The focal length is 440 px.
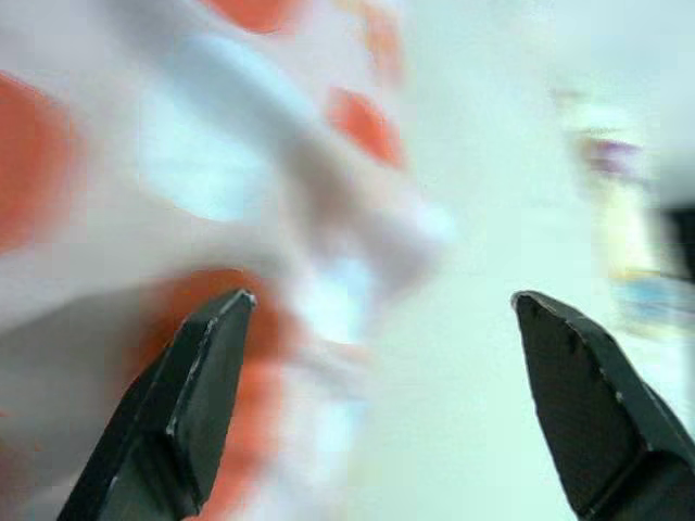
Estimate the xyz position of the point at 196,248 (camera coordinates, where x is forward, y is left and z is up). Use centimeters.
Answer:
(11.6, 4.0, 0.2)

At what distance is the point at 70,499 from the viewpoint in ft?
0.198

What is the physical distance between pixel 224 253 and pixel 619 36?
1045 millimetres

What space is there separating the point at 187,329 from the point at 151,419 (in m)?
0.018

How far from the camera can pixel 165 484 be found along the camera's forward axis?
0.072 metres

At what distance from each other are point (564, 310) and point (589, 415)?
0.081 ft

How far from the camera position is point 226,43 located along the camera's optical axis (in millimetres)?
116

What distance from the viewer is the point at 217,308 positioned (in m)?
0.090

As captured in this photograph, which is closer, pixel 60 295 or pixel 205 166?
pixel 60 295

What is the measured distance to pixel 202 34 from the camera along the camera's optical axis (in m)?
0.113

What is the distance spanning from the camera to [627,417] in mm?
70

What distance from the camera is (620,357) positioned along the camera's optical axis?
8.0 cm

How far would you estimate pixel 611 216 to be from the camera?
2.805 feet

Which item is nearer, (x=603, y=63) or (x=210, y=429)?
(x=210, y=429)

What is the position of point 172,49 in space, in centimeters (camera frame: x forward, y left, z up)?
(10.9, 4.4, 5.2)

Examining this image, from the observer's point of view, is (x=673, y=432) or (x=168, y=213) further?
(x=168, y=213)

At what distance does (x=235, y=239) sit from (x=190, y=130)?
0.102ft

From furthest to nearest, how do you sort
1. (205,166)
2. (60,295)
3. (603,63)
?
(603,63)
(205,166)
(60,295)

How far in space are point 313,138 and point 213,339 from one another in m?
0.073

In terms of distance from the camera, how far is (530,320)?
10.6cm

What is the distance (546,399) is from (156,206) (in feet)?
0.332

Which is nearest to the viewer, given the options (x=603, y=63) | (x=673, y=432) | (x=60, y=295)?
(x=673, y=432)

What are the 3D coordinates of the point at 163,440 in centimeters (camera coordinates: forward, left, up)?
(6.7, 2.8, -2.8)
